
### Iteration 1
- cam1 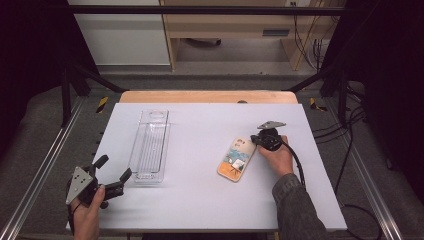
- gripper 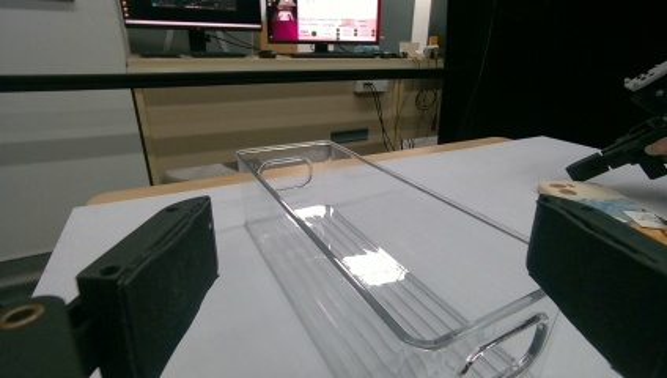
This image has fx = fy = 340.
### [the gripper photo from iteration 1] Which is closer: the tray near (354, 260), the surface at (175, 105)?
the tray near (354, 260)

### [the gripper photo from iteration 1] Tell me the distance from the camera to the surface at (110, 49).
45.2 inches


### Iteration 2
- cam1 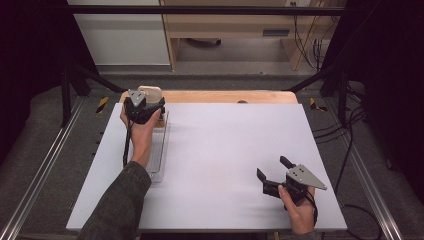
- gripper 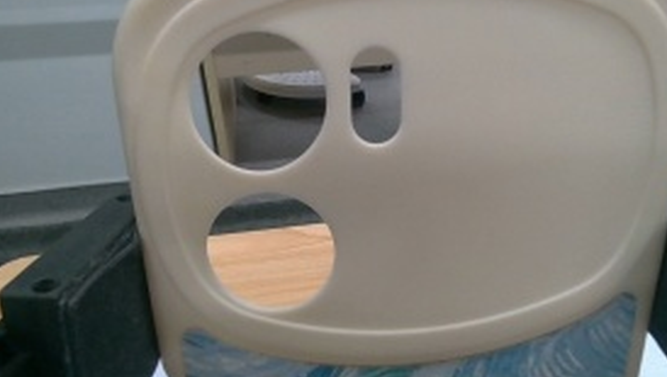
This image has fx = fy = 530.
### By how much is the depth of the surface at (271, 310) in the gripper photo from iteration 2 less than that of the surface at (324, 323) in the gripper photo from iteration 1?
4.9 inches

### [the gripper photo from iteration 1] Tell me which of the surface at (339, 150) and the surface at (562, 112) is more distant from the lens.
the surface at (562, 112)

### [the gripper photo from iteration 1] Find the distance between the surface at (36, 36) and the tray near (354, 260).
52.3 inches

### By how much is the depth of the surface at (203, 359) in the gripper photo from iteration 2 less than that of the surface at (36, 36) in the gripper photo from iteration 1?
38.3 inches

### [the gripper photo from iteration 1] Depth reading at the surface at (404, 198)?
10.0 inches

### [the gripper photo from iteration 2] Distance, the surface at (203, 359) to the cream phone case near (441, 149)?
1.8 inches

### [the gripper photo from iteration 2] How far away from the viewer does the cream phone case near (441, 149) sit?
2.8 inches

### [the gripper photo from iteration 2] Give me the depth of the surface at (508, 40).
2.6 inches

